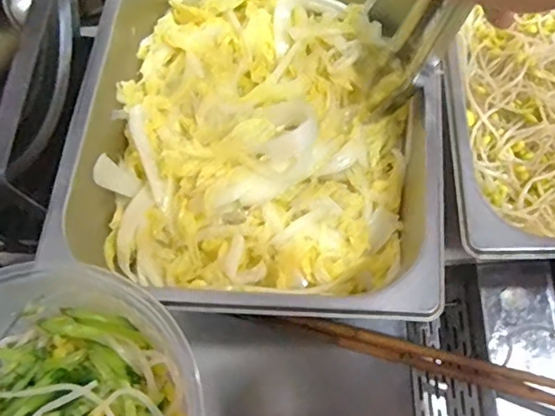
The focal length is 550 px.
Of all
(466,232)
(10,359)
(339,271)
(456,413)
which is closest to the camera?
(10,359)

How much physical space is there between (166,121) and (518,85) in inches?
12.36

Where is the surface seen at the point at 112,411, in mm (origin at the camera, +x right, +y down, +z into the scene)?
(-83, 104, 304)

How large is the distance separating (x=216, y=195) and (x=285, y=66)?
0.439ft

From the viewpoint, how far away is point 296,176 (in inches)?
17.78

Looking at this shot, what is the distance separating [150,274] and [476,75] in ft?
1.10

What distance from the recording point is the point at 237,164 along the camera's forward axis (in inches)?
17.63

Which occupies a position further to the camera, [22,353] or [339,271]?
[339,271]

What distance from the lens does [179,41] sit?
1.633 feet

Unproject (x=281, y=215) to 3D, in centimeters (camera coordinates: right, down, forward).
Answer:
(0.4, 0.5, 45.7)

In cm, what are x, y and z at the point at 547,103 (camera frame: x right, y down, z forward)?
(23.8, -9.2, 45.6)

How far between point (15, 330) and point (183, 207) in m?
0.15

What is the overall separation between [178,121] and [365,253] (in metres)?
0.19

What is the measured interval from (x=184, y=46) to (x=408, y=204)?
0.24 meters

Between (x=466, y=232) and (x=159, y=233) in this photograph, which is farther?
(x=159, y=233)

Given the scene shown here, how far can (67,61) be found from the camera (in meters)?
0.51

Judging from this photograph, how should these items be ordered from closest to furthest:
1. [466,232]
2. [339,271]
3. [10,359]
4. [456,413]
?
[10,359] < [466,232] < [339,271] < [456,413]

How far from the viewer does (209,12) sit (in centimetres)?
50.0

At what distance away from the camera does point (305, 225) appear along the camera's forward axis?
452 mm

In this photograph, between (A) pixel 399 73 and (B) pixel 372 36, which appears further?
(B) pixel 372 36

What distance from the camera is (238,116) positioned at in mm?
479

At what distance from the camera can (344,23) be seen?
1.703ft

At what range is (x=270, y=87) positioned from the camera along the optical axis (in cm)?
47.6
